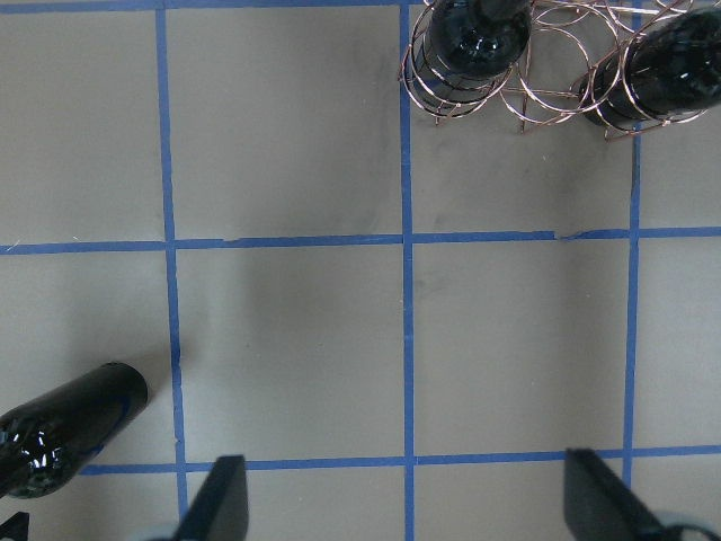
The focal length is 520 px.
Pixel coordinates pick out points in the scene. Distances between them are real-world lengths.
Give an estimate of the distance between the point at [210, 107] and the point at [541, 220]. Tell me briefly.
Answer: Estimated: 35.7 cm.
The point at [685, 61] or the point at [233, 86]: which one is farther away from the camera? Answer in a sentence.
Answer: The point at [233, 86] is farther.
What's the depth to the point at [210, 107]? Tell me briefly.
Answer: Maybe 52.3 cm.
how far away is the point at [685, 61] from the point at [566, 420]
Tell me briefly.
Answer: Best guess: 36.7 cm.
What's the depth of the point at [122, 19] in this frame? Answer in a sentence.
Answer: That's 51.4 cm.
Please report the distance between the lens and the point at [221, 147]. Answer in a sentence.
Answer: It's roughly 52.7 cm from the lens.
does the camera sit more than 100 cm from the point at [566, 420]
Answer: No
